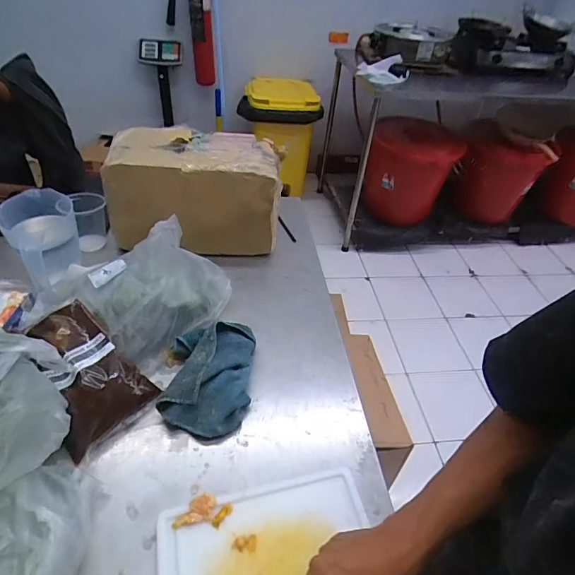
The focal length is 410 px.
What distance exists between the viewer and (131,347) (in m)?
0.646

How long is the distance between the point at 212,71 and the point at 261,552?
8.908ft

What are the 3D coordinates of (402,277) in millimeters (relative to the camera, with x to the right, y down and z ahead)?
(594, -53, 2139)

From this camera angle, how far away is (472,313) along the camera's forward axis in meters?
1.988

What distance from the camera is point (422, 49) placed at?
1841mm

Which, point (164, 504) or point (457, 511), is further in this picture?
point (164, 504)

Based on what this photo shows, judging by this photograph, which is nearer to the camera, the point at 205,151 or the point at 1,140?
the point at 205,151

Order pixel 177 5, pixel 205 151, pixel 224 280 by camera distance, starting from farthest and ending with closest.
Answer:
1. pixel 177 5
2. pixel 205 151
3. pixel 224 280

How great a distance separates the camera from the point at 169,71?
2.277m

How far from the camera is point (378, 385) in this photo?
49.31 inches

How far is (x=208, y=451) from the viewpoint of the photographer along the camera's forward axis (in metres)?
0.568

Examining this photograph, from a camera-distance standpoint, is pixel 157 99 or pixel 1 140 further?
pixel 157 99

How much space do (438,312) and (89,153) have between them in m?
2.087

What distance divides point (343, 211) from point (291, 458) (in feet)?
6.149

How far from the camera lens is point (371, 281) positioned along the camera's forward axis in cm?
207.2

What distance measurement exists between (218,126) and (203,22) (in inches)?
22.46

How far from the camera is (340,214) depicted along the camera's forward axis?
7.527ft

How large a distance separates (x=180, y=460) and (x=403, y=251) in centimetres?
197.3

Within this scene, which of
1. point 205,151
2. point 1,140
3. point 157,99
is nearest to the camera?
point 205,151

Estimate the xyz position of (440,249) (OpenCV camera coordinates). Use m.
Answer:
(0.865, -0.218, 2.337)

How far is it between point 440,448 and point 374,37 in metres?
1.787

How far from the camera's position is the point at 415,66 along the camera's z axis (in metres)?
1.830

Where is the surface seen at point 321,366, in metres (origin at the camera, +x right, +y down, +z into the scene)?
(0.058, 0.134, 0.700)
